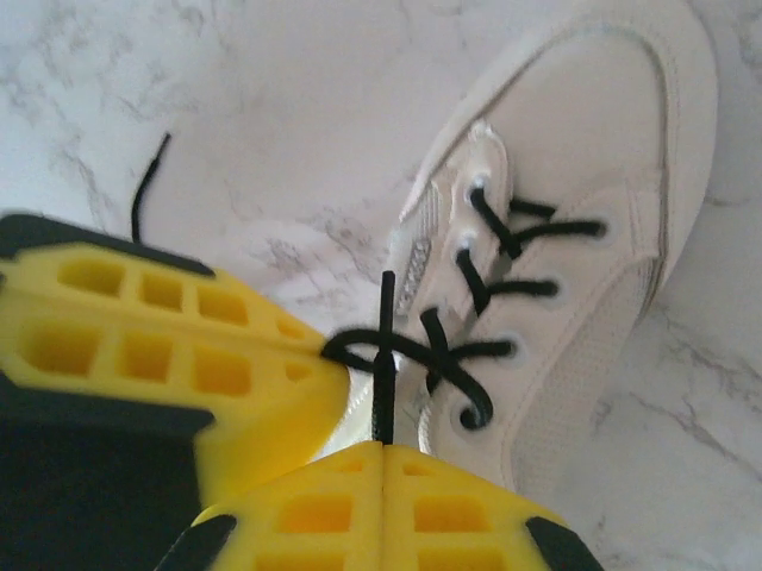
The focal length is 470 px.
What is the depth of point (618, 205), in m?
0.117
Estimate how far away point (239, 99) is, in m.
0.257
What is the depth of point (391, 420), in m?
0.094
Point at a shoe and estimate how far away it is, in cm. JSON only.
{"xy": [564, 171], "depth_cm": 12.7}
